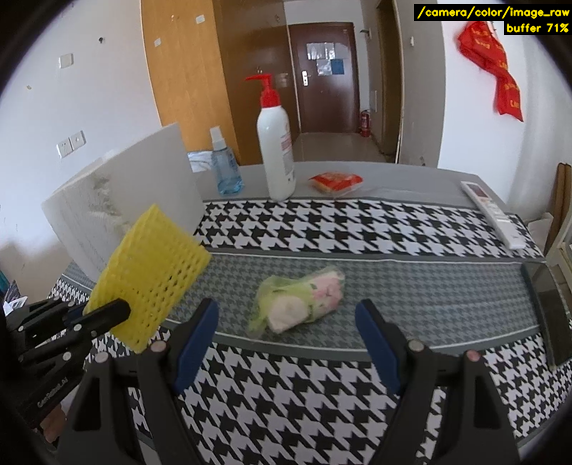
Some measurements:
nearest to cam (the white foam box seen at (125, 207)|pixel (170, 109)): The white foam box seen at (125, 207).
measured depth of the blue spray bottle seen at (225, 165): 35.4 cm.
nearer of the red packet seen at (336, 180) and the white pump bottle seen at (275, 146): The white pump bottle.
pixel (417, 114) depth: 119.1 cm.
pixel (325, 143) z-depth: 291.7 cm.
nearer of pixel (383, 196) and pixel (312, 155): Pixel (383, 196).
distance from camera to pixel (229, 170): 36.3 cm.
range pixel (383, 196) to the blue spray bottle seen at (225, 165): 27.3 cm.
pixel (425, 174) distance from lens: 37.9 cm.
